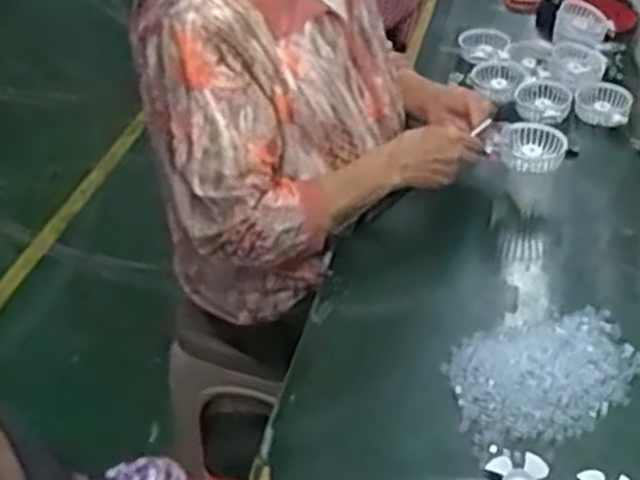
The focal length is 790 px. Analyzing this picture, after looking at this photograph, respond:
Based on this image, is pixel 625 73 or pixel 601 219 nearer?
pixel 601 219

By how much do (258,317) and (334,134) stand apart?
0.283 metres

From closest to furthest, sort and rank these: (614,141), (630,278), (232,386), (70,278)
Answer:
(630,278) < (614,141) < (232,386) < (70,278)

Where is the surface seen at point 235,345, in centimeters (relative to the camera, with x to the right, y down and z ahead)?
(-12.0, 16.5, 129.1)

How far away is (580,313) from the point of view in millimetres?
903

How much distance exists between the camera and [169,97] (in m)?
0.928

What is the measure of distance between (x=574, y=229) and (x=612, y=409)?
31.3cm

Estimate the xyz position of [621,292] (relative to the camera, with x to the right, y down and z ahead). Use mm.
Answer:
(376, 67, 936)

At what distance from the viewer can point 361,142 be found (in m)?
1.069

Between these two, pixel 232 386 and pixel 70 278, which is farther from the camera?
pixel 70 278

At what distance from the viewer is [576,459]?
75.4cm

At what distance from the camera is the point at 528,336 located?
878 mm

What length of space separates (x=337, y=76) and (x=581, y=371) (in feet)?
1.562

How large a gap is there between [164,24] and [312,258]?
0.353 m

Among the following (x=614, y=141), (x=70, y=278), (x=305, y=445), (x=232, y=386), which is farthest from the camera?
(x=70, y=278)

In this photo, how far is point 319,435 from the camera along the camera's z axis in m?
0.854

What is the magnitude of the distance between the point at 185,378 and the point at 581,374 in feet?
2.400

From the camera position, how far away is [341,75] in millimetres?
1025

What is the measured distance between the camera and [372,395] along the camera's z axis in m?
0.878

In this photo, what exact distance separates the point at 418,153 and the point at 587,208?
0.273 m

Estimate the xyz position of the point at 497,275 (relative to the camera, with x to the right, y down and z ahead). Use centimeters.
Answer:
(23.5, 4.8, 102.1)

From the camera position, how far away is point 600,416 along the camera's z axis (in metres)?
0.793
